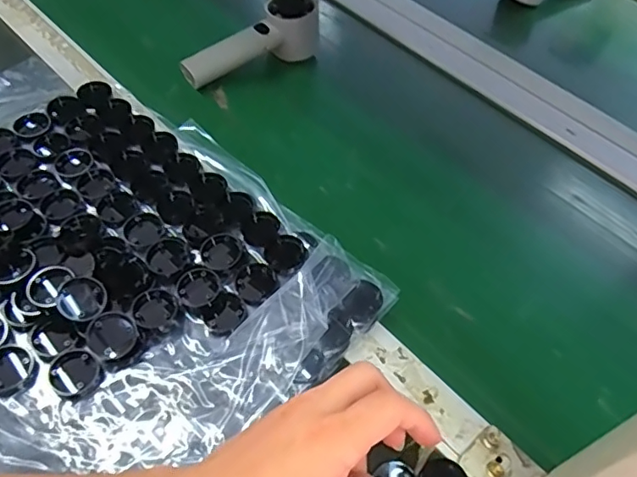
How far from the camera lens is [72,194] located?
0.43 metres

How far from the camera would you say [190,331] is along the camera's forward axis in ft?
1.24

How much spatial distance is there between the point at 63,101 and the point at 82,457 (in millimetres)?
312

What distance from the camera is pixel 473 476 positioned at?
0.34 meters

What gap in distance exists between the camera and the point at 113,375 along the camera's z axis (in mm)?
350

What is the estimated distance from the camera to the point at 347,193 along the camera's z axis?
1.655 ft

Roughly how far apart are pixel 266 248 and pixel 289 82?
0.26 meters

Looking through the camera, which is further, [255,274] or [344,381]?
[255,274]

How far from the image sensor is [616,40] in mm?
1746

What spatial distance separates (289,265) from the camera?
393 millimetres

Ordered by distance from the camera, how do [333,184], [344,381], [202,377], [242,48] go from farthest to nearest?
[242,48], [333,184], [202,377], [344,381]

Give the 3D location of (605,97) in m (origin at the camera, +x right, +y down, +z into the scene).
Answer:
(0.961, -0.473, 1.821)

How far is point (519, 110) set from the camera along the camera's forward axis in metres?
0.61

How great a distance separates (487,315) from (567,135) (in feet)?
0.87

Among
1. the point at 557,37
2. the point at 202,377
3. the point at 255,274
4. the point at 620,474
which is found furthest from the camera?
the point at 557,37

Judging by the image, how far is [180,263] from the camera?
0.39 metres

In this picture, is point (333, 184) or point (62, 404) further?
point (333, 184)

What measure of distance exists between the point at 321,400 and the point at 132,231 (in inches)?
8.05

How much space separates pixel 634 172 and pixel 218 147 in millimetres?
414

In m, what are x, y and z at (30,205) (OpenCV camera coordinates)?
(-0.223, -0.025, 0.421)

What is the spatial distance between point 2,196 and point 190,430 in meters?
0.24

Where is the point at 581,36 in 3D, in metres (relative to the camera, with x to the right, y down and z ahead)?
(0.868, -0.667, 1.793)

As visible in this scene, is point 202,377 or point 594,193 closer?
point 202,377
